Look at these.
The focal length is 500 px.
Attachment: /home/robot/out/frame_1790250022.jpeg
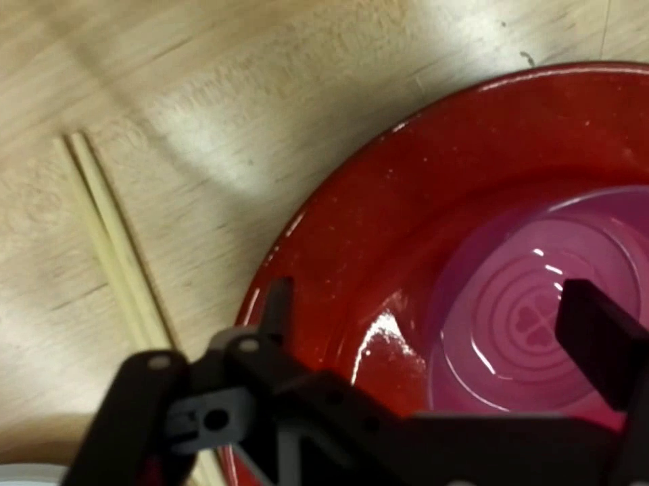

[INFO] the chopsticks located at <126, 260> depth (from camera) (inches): 7.4
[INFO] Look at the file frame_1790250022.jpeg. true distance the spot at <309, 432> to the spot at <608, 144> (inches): 5.9
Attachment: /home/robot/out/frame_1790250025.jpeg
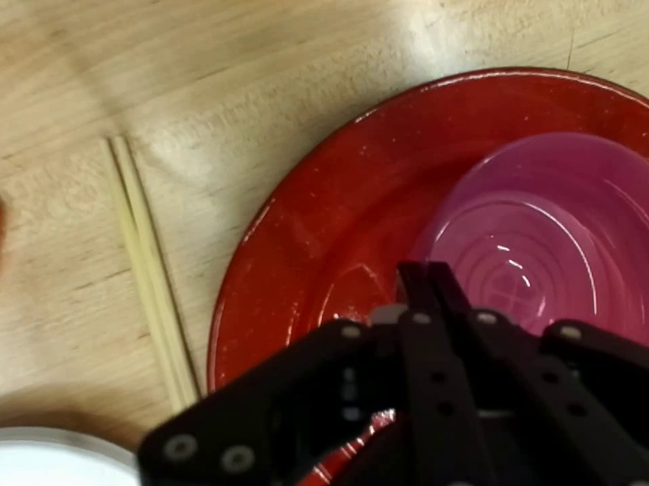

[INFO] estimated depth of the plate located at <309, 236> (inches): 8.0
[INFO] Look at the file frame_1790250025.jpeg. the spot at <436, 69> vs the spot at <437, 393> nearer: spot at <437, 393>
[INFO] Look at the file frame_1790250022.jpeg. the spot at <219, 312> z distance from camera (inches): 7.9
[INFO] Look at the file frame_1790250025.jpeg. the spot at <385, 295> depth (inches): 8.9
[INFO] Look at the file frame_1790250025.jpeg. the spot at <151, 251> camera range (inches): 8.4
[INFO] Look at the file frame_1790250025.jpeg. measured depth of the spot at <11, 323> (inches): 8.6
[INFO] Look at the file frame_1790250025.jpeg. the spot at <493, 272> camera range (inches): 8.4
